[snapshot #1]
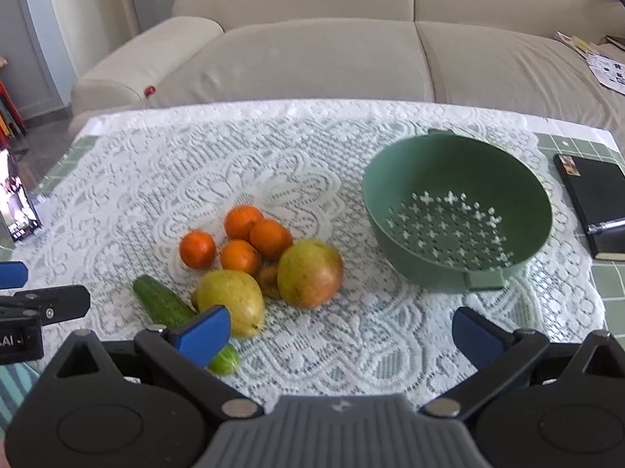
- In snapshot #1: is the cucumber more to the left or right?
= left
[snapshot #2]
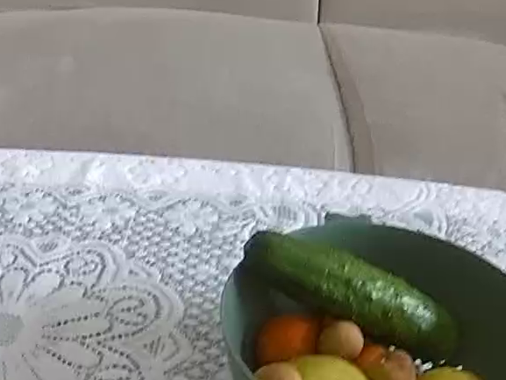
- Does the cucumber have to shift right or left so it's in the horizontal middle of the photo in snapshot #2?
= left
